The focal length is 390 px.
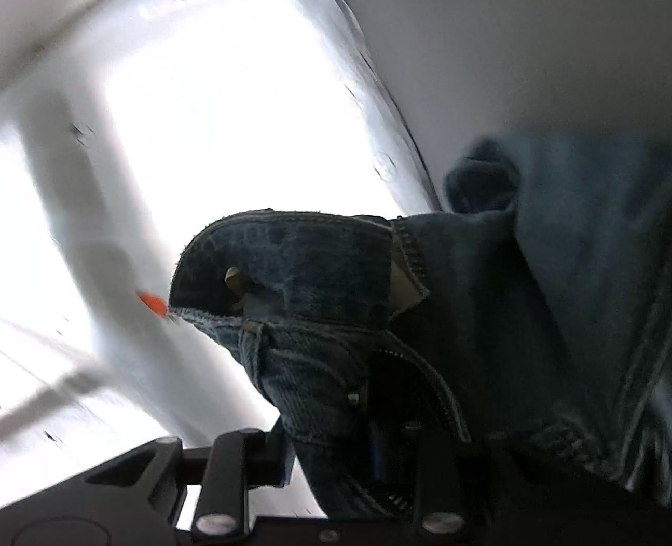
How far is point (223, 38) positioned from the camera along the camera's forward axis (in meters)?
0.472

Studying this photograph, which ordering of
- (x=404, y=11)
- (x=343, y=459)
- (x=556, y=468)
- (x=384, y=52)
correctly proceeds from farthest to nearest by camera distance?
(x=384, y=52) > (x=404, y=11) > (x=343, y=459) > (x=556, y=468)

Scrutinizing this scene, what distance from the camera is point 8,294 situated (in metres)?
0.546

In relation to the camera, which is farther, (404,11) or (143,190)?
(143,190)

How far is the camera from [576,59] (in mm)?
125

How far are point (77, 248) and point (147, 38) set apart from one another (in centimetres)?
35.5

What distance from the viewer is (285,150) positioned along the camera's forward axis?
20.23 inches

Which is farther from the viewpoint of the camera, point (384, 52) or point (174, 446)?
point (384, 52)

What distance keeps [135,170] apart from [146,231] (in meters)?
0.095

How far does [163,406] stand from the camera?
581 millimetres

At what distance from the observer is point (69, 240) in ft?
1.725

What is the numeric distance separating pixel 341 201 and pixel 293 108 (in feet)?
0.490

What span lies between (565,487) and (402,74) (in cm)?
40.1

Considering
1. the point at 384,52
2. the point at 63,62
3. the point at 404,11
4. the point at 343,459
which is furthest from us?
the point at 63,62

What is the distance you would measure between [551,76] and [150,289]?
56.5cm

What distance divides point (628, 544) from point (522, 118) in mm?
218

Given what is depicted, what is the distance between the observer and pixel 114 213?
1.707 feet

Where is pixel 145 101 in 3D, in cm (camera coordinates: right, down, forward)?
(-28.2, -26.5, 48.9)

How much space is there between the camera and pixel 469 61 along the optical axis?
8.71 inches

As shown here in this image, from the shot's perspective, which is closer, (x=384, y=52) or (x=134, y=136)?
(x=384, y=52)

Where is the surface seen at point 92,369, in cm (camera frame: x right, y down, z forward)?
(-43.4, 15.9, 57.1)

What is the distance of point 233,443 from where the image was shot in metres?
0.082

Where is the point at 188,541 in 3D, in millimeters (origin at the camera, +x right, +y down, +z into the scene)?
(-23, 41, 46)
